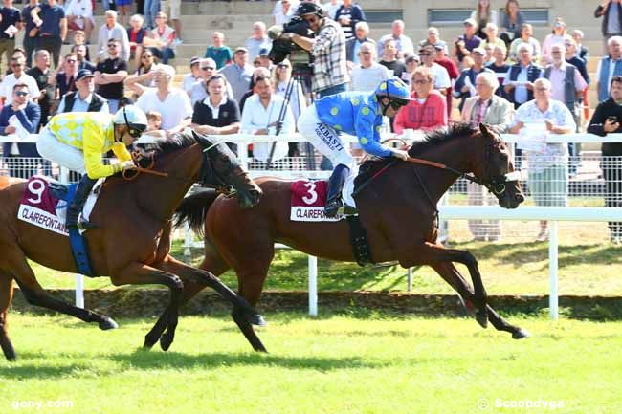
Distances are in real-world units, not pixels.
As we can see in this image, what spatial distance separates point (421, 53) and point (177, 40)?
36.4 ft

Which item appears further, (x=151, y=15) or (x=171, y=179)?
(x=151, y=15)

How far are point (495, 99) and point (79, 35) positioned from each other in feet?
34.2

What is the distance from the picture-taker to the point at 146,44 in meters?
35.2

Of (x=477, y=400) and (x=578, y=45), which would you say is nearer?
(x=477, y=400)

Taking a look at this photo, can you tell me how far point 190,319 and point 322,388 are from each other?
267 inches

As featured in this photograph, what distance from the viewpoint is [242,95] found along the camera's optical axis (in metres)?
29.7

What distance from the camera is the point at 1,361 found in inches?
706

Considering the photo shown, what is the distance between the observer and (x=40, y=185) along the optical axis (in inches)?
730

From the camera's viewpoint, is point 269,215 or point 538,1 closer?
point 269,215

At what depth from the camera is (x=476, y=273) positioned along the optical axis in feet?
60.5

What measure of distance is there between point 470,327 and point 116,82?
10.1 meters

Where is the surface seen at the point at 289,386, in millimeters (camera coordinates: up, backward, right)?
(-1134, -15781, -136)

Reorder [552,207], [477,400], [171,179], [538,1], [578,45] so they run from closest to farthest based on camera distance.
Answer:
[477,400] → [171,179] → [552,207] → [578,45] → [538,1]

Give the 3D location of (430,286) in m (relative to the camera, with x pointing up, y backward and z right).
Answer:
(-0.74, -23.28, 1.11)

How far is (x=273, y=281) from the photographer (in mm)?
24047

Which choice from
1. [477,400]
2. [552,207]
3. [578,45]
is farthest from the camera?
[578,45]

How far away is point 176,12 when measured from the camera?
132 feet

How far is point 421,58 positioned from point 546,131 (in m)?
5.11

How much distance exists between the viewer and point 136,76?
98.2 ft

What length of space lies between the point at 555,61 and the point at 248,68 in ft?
12.6

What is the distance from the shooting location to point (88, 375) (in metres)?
16.8

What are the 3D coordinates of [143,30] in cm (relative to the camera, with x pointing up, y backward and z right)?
(254, -3594, -241)
